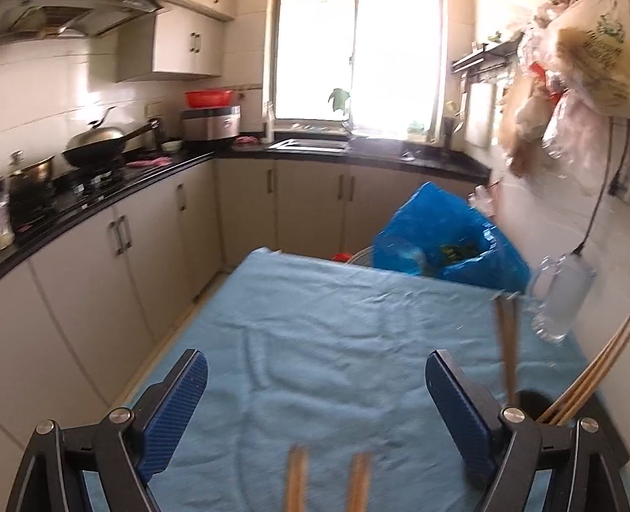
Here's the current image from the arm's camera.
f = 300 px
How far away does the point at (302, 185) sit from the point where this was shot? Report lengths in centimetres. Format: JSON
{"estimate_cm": 150.8}
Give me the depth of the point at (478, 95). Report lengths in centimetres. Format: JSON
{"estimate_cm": 129.9}
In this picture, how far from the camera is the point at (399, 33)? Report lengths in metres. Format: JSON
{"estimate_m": 1.523}
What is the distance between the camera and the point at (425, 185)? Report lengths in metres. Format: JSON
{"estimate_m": 0.760}
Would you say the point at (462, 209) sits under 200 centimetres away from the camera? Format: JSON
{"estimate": true}
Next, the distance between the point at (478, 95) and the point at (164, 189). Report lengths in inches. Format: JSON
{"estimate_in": 65.7}
